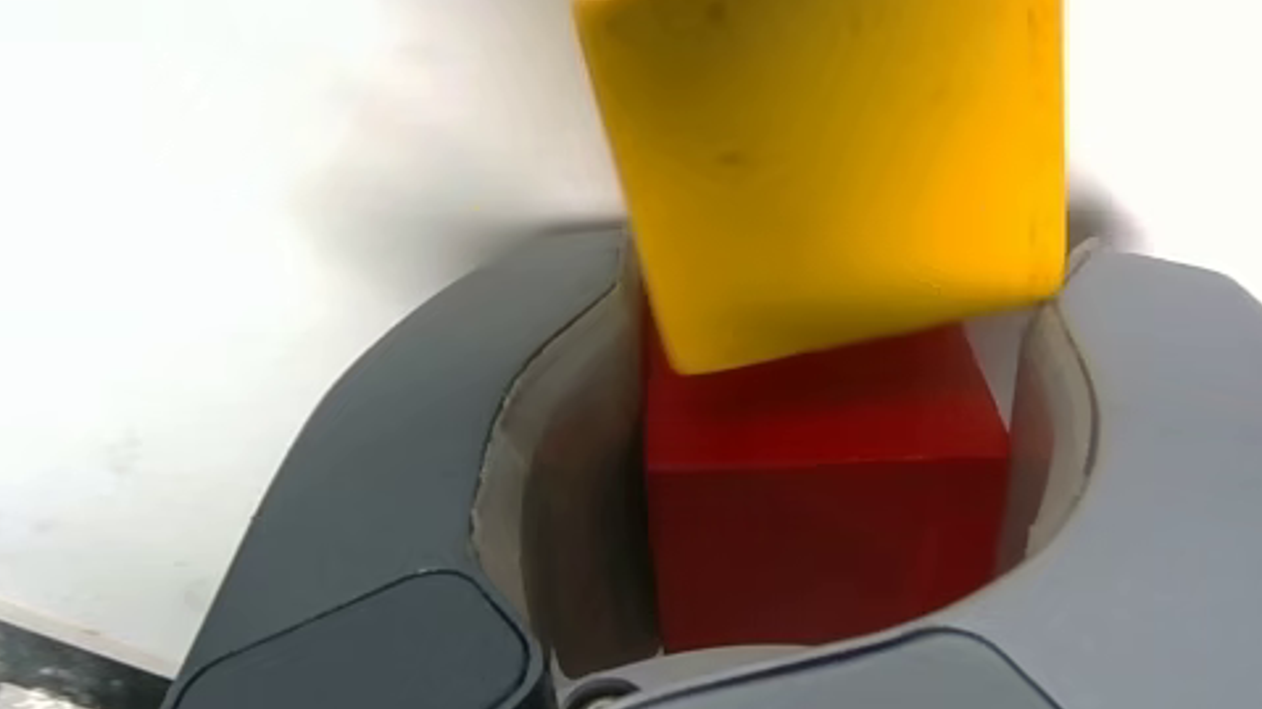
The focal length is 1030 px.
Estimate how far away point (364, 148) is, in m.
0.14
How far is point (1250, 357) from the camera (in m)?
0.09
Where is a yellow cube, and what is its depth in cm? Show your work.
Location: (820, 27)
Opposite edges: (609, 140), (1061, 35)
Apparent size = √((1061 - 609)² + (140 - 35)²) = 464 px
Real size ≈ 3.9 cm
Depth = focal length · real size / apparent size = 1030 · 3.9 / 464 = 8.7 cm
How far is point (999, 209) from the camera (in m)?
0.09
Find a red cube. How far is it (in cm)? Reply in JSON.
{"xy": [825, 488], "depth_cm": 10.9}
